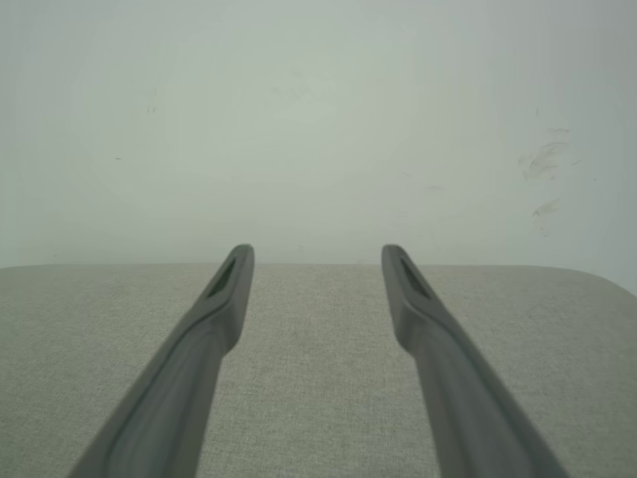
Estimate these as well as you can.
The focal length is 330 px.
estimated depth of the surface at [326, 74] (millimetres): 569
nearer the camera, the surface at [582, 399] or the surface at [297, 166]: surface at [582, 399]
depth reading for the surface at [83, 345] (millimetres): 343
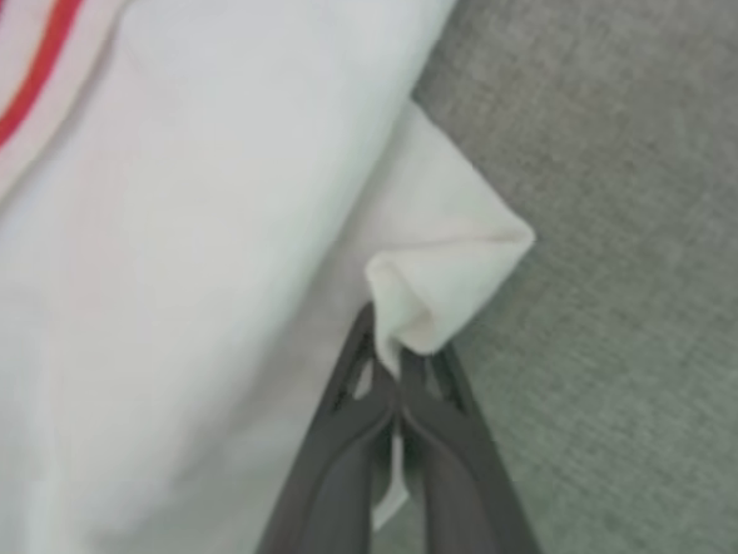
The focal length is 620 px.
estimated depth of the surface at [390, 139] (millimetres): 93
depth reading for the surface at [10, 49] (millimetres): 93
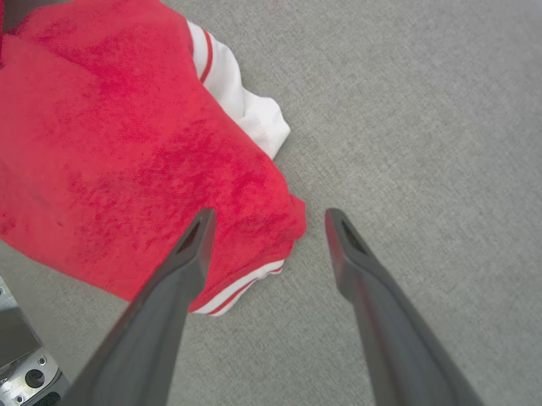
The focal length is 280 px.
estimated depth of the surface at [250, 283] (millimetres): 164
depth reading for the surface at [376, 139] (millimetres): 189
